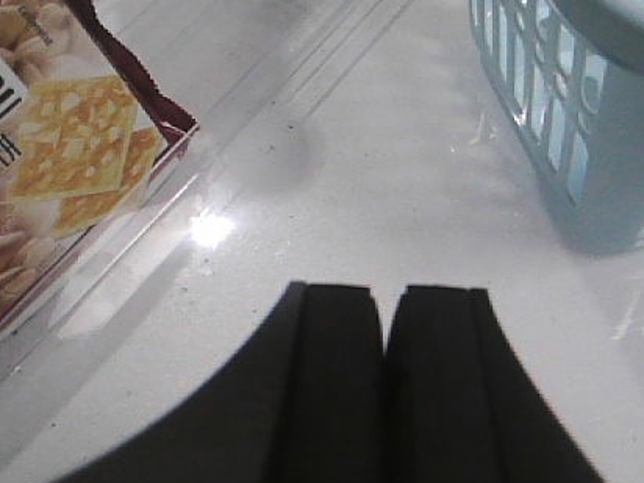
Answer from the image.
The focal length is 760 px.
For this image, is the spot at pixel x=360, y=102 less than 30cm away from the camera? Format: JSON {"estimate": false}
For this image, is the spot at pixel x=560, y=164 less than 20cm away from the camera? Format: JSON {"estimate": false}
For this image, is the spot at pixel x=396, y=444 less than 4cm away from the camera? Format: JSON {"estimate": false}
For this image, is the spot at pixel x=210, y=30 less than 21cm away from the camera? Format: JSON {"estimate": false}
